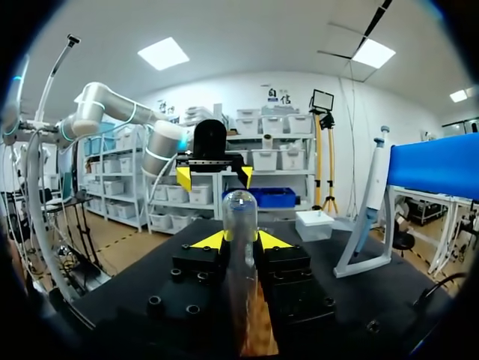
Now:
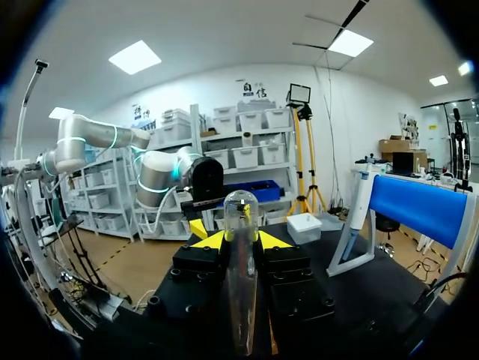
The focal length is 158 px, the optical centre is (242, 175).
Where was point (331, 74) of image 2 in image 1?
[354, 86]
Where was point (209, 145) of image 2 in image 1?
[230, 146]
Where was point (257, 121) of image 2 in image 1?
[279, 126]
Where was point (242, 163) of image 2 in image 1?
[261, 165]
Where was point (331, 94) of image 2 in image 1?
[355, 105]
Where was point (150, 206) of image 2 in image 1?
[153, 173]
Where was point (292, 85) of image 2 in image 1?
[315, 90]
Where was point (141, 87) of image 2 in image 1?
[168, 84]
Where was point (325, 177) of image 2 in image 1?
[343, 190]
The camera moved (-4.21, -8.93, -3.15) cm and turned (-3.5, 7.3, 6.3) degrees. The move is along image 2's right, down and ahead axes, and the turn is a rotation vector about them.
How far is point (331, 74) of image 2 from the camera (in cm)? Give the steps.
In image 1: (354, 86)
Lens distortion: too large to triangulate
Depth by eye ≈ 216.7 cm
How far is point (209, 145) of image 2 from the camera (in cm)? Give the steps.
In image 1: (230, 146)
Lens distortion: small
Corrected for the turn = (230, 146) rotated by (3.5, -7.3, -6.3) degrees = (205, 138)
Shift in y = 138 - 145 = -7 px, too small to triangulate
Depth by eye ≈ 223.6 cm
